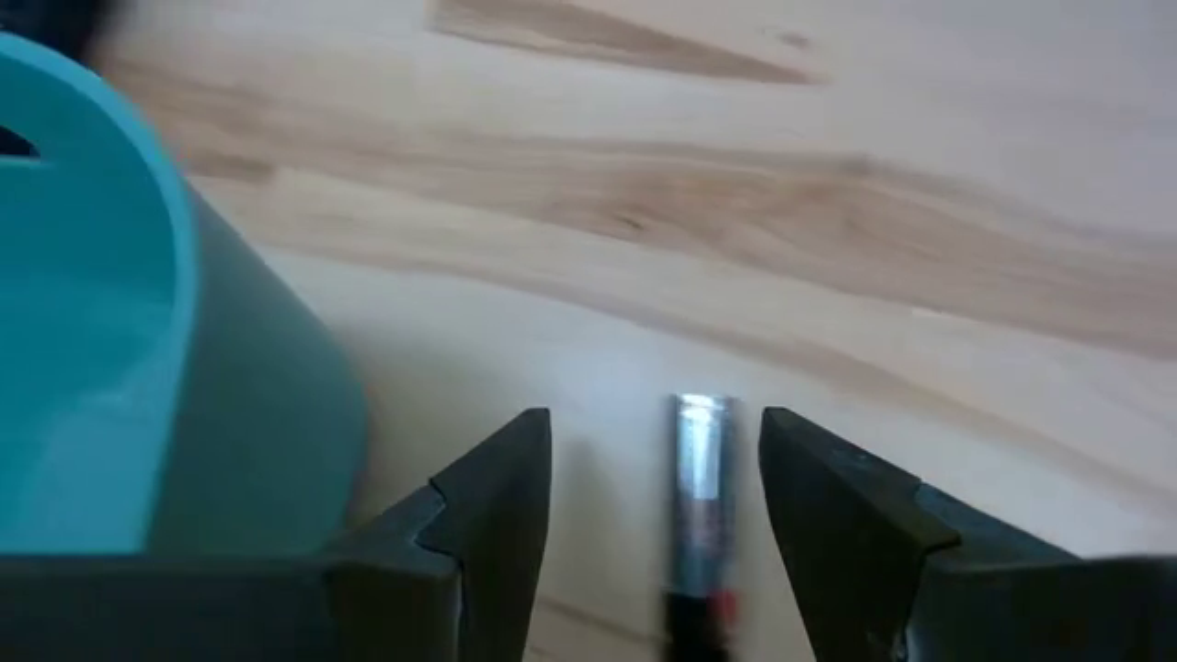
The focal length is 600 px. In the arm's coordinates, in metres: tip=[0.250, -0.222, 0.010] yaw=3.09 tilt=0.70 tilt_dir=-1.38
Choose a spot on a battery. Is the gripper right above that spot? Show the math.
Battery: pixel (697, 497)
Spot straight below the gripper: (662, 444)
Offset right in the image ≈ 0.007 m
Offset up in the image ≈ -0.011 m
Image right, in the arm's axes = (cos(yaw), sin(yaw)) = (cos(3.09), sin(3.09)) = (-0.999, 0.052)
Image up, in the arm's axes = (-sin(yaw), cos(yaw)) = (-0.052, -0.999)
Move = offset right × image right + offset up × image up = 0.007 × (-0.999, 0.052) + (-0.011) × (-0.052, -0.999) = (-0.006, 0.011) m
Target = tip + move = (0.250, -0.222) + (-0.006, 0.011) = (0.244, -0.211) m
Length of the move = √((-0.006)² + 0.011²) = 0.013 m
Lined up (within 0.02 m)? 0.013 < 0.02, so yes
